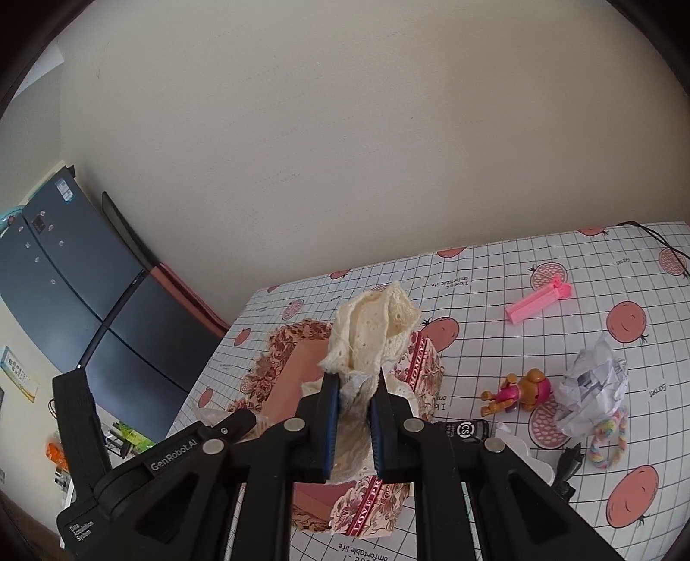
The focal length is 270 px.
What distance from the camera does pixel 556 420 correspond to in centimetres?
18.4

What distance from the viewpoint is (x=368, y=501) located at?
0.19 m

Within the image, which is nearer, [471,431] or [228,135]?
[471,431]

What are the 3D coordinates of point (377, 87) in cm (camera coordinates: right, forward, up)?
(4.8, 35.0, 38.2)

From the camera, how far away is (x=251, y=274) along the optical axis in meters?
1.02

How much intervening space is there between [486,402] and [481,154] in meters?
0.41

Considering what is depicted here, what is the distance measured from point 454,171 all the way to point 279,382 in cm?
48.2

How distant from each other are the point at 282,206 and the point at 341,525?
0.70m

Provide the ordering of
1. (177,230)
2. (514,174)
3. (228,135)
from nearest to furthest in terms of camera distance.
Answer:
1. (514,174)
2. (228,135)
3. (177,230)

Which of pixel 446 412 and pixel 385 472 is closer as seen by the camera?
pixel 385 472

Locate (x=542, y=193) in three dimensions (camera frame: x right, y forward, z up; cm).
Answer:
(35.9, 36.7, 20.8)

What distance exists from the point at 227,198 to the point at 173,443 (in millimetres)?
792

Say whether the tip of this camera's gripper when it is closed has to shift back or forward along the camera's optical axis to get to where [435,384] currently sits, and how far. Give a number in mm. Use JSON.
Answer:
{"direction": "forward", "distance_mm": 174}

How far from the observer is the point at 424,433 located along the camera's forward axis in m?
0.07

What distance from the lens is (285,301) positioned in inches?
29.08

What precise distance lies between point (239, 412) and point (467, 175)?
0.51m

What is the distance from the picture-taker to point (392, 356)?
114 millimetres

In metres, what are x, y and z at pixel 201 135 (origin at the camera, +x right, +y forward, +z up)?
(-0.421, 0.548, 0.478)

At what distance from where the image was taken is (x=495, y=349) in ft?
1.01

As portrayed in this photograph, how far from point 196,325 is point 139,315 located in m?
0.40

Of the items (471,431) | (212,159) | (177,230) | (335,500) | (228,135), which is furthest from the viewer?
(177,230)

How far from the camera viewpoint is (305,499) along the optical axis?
0.28 m

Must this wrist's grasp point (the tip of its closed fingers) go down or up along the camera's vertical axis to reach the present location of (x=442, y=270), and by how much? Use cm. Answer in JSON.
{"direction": "up", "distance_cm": 9.9}

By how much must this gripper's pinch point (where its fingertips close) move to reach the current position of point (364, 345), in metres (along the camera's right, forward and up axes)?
(0.005, -0.022, 0.020)

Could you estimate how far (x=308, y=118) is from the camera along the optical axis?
44.4 centimetres

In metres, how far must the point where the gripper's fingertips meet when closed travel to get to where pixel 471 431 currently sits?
0.19

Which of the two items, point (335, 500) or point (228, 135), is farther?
point (228, 135)
